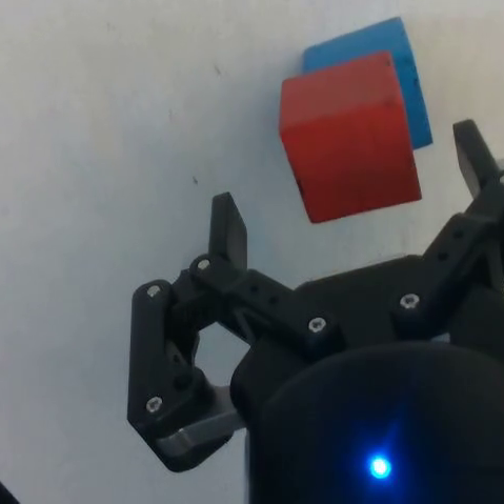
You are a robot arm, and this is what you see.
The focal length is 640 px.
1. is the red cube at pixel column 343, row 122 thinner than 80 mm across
yes
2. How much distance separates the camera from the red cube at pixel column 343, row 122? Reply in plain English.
From the lens, the red cube at pixel column 343, row 122 is about 9.7 in away.
